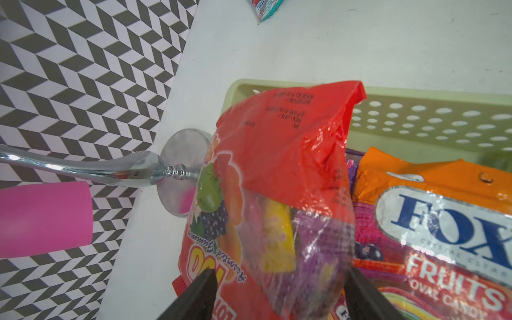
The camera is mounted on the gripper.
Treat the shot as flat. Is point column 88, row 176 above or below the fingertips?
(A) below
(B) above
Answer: (B)
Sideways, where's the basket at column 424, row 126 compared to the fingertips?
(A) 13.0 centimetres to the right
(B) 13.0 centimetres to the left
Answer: (A)
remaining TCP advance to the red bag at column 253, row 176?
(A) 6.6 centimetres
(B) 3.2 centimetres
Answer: (B)
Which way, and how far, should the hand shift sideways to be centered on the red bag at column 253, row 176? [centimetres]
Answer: 1.1 centimetres to the left
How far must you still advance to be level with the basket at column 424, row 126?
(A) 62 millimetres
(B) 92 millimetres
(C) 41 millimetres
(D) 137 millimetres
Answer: (B)
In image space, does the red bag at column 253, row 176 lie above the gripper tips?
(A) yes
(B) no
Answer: (A)
